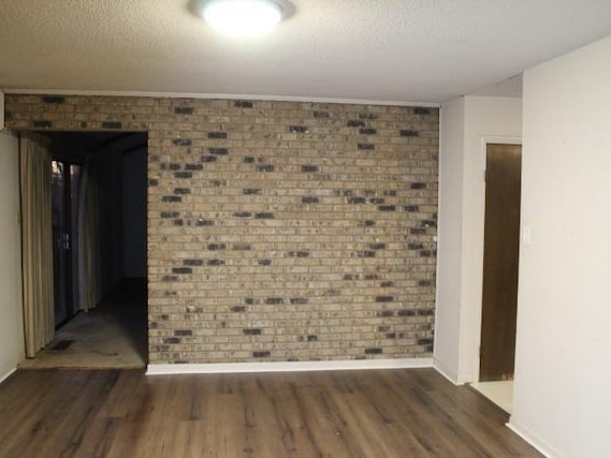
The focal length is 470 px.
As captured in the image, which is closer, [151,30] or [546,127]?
[151,30]

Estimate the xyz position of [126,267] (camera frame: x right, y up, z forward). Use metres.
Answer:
(-3.45, -0.74, 8.99)

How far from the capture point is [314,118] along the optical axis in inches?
163

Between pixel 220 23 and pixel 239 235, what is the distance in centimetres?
214

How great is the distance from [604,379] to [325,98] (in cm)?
288

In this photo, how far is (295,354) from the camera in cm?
421

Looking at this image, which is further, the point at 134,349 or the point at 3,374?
the point at 134,349

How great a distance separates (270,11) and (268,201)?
7.03ft

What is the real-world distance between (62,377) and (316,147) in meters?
2.94

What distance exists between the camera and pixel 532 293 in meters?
3.03

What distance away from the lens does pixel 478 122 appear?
3.86 metres

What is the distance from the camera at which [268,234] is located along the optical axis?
4.13 m

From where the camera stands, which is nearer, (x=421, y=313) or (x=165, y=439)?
(x=165, y=439)

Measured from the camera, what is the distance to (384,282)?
14.1ft

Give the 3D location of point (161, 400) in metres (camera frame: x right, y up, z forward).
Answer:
(-1.09, -1.30, 3.53)

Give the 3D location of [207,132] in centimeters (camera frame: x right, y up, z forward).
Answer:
(-84, 83, 403)

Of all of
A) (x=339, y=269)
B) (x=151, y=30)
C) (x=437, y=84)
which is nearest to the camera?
(x=151, y=30)

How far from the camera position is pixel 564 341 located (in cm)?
273

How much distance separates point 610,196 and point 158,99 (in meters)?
3.36

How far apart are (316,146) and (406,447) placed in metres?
2.49

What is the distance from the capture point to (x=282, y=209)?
4140mm

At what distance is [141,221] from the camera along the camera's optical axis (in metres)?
8.99

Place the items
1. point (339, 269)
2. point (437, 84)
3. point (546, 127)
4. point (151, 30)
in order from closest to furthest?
point (151, 30)
point (546, 127)
point (437, 84)
point (339, 269)
